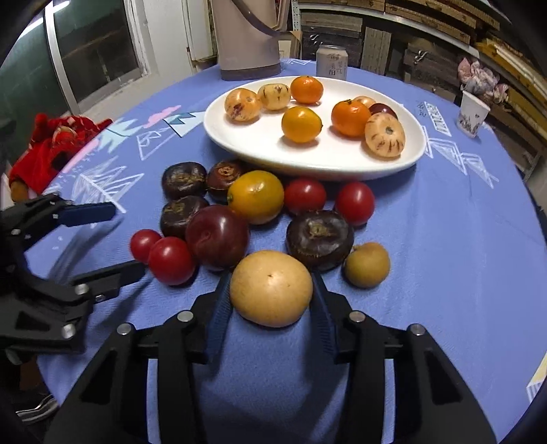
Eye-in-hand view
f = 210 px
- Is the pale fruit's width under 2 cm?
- No.
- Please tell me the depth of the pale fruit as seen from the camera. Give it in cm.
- About 9.8 cm.
